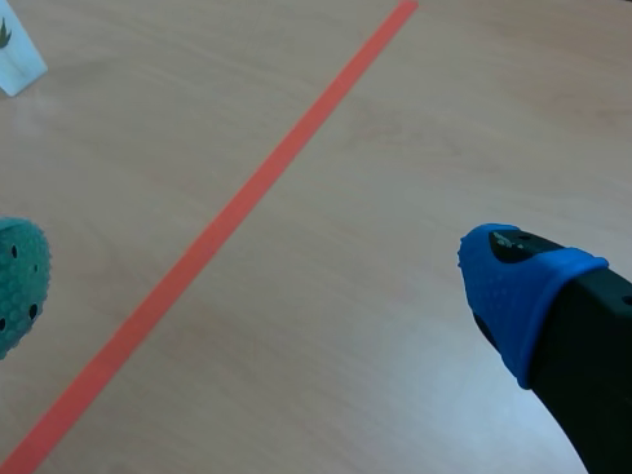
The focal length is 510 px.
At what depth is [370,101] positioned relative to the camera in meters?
0.48

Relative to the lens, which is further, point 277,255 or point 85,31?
point 85,31

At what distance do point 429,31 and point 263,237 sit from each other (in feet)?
1.01

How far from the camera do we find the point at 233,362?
337 mm

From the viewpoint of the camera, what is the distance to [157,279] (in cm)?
37.5

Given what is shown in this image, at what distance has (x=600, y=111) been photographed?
45.4 centimetres

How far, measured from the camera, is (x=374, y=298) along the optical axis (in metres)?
0.36

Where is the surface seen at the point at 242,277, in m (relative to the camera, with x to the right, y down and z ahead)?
(-0.055, 0.029, 0.374)

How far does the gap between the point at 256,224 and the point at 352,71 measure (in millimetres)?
206

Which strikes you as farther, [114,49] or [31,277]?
[114,49]

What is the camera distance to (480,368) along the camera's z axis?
32.6 centimetres

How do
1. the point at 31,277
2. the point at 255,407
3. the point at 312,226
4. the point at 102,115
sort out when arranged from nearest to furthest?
the point at 31,277
the point at 255,407
the point at 312,226
the point at 102,115

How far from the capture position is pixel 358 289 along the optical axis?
1.192 ft

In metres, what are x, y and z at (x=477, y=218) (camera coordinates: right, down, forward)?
(0.125, -0.014, 0.394)

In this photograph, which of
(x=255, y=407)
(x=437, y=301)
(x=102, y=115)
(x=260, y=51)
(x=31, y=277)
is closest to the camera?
(x=31, y=277)

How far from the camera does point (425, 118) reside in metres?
0.46

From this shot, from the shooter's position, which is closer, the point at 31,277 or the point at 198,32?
the point at 31,277

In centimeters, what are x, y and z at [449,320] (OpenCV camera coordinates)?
(9.0, 5.7, 34.6)

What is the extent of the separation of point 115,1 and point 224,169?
335mm

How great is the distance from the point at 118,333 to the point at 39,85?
32.2 cm

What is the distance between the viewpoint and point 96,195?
0.43m

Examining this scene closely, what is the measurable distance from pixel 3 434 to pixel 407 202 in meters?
0.33

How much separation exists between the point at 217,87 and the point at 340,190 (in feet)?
0.60
